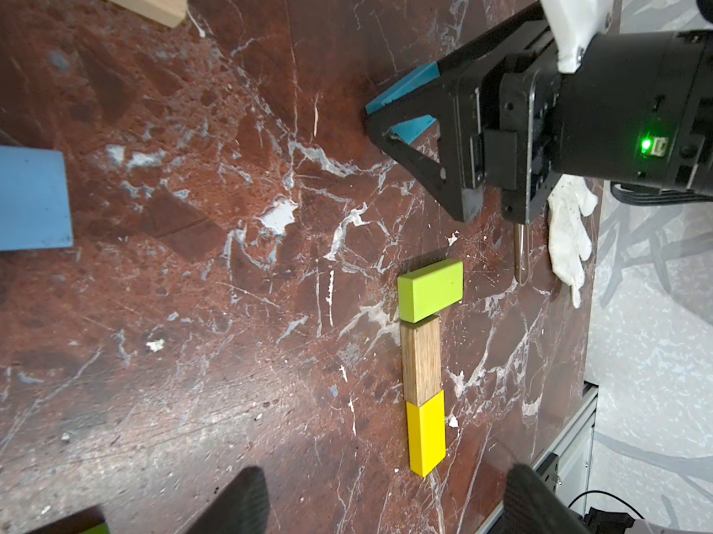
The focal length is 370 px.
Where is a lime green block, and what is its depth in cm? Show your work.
Pixel: (430, 286)
Endpoints: (423, 268), (438, 310)
Size in the image = √((438 - 423)² + (310 - 268)²) = 45 px
True size ≈ 3.4 cm
Distance from the camera = focal length × true size / size in the image = 370 × 3.4 / 45 = 28.0 cm
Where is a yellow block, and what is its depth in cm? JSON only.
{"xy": [427, 440], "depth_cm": 29.0}
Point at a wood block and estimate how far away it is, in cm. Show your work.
Pixel: (419, 335)
Endpoints: (419, 322), (423, 403)
Size in the image = √((423 - 419)² + (403 - 322)²) = 81 px
True size ≈ 6.0 cm
Distance from the camera = focal length × true size / size in the image = 370 × 6.0 / 81 = 27.4 cm
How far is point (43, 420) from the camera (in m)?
0.135
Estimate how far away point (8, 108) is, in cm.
11.8
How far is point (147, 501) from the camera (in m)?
0.163
